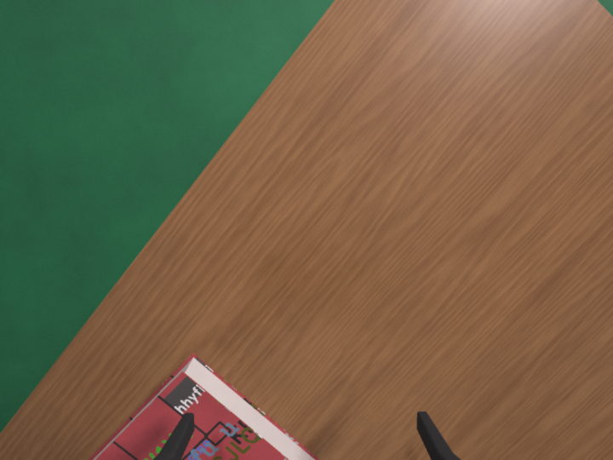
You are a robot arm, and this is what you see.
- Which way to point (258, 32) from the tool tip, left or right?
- left
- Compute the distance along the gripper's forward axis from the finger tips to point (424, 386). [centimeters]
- about 5 centimeters
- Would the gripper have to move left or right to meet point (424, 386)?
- right
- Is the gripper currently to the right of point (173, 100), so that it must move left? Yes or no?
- yes
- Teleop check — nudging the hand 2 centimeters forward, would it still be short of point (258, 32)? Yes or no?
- yes
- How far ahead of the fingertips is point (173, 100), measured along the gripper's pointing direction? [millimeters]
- about 43 millimeters
